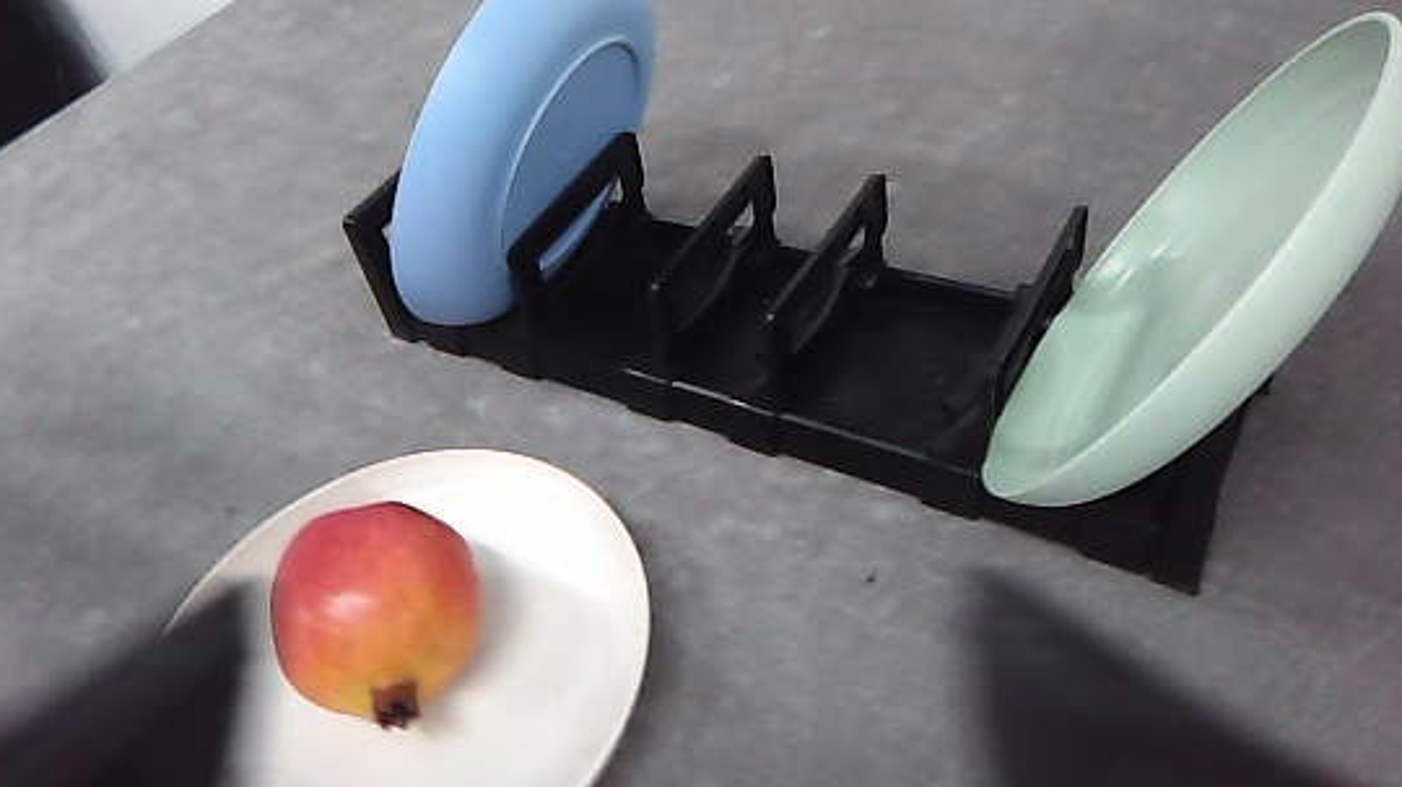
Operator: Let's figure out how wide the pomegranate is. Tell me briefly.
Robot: About 7.5 cm.
